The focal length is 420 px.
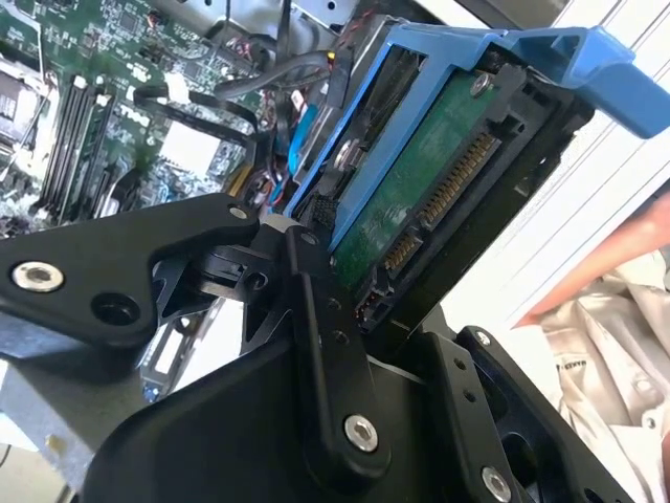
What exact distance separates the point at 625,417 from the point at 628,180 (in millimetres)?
367

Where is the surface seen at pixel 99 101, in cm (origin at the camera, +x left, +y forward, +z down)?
(20.0, 35.0, -12.8)

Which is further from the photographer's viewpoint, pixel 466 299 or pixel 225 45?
pixel 466 299

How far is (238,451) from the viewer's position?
0.196ft

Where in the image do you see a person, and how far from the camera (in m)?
(618,356), 0.662 m

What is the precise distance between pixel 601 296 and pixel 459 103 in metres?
0.806

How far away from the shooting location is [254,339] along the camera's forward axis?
10.6 cm

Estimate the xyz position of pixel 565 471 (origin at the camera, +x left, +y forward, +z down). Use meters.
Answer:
(-0.047, 0.083, 0.044)

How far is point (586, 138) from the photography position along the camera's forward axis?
416 millimetres

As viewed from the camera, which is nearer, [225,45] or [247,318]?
[247,318]

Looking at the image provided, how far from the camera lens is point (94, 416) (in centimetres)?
6.1

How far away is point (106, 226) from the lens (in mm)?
80

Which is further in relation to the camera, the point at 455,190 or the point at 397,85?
the point at 397,85

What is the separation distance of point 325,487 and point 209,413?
0.067ft

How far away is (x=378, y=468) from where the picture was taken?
61mm

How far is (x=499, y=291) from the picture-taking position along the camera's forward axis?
0.513 meters

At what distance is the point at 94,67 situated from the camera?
355 mm

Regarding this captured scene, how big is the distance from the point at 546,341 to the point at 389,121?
663mm
